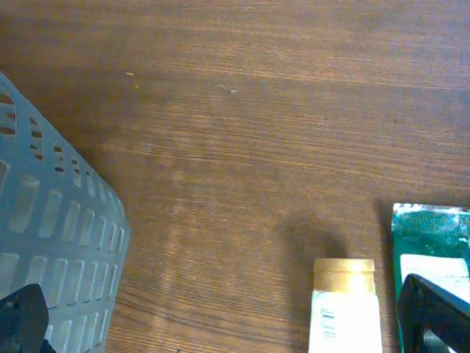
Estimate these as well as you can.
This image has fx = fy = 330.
The grey slotted basket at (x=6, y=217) lies to the gripper's left.
In the pointing direction, the distance still to close between the jaws and the grey slotted basket is 54 mm.
